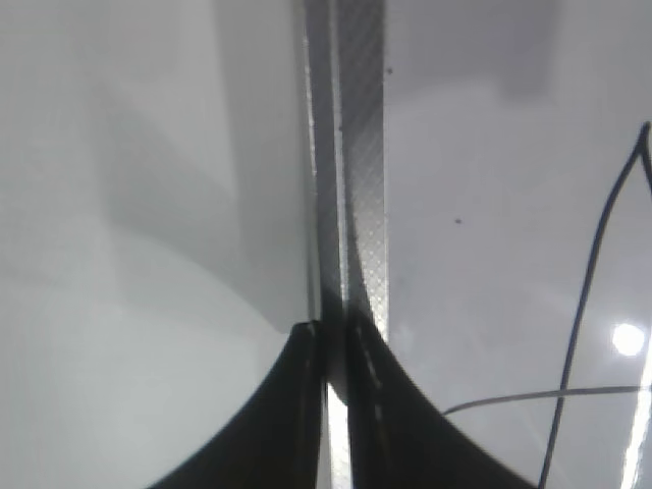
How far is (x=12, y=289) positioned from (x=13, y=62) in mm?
68

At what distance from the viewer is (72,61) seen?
0.135 meters

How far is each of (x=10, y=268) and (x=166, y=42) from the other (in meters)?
0.084

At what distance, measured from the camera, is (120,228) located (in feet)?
0.495

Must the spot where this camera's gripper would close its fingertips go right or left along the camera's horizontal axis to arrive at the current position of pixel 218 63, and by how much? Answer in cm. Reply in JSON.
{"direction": "left", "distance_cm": 3.2}

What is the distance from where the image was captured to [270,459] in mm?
68

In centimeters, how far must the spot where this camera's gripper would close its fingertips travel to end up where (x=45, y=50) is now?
11.3

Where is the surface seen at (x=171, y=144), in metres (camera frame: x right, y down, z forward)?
(-0.044, -0.024, 0.145)

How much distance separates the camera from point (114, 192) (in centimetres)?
14.7

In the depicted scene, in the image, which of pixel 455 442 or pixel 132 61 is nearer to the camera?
pixel 455 442

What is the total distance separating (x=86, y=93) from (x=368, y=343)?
0.102 meters

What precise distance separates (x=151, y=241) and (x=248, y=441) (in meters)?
0.096

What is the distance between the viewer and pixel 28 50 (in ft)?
0.436

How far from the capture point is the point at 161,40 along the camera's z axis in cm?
13.6

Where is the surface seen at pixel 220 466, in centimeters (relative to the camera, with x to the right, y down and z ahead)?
(-1.4, 3.1, 6.5)

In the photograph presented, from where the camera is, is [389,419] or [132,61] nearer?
[389,419]

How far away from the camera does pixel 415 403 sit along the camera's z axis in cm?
8.3

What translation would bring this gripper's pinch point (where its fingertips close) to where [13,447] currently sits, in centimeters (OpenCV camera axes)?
(-11.2, 4.1, 5.6)

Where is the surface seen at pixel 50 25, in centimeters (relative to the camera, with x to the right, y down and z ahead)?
(-7.2, -5.3, 13.2)

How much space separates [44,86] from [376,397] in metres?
0.119

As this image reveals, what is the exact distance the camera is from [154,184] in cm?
14.8

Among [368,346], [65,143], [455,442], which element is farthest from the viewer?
[65,143]

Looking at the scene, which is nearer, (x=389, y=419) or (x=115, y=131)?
(x=389, y=419)

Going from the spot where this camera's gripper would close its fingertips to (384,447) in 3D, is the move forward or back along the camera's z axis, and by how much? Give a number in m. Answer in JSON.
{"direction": "back", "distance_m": 0.049}

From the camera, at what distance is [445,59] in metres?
0.143

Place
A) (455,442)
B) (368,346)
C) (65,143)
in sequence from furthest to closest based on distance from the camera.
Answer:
1. (65,143)
2. (368,346)
3. (455,442)
